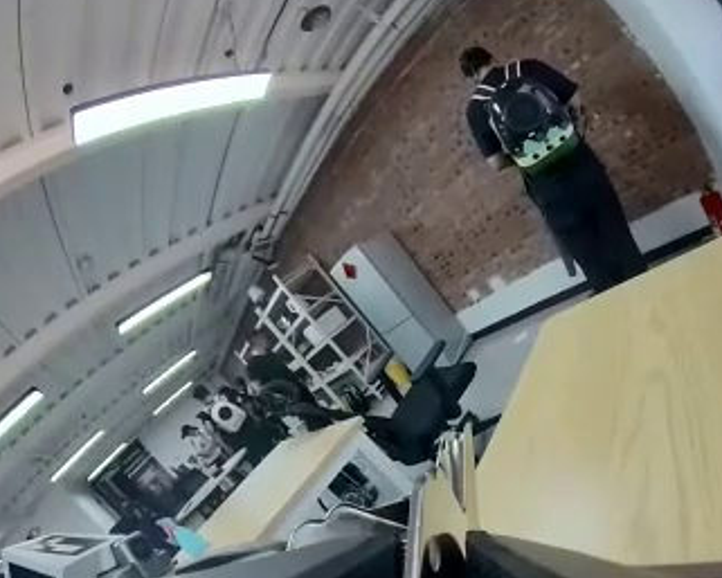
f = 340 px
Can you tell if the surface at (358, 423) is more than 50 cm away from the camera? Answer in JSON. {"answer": true}
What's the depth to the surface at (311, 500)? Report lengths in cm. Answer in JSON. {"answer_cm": 86.3}
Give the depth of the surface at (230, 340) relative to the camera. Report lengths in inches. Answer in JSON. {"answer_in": 223.2}
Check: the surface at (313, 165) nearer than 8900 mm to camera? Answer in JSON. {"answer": true}
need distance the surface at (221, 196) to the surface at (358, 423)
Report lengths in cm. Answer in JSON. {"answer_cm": 331.3}
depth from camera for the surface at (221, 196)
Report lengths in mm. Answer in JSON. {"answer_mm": 3661}
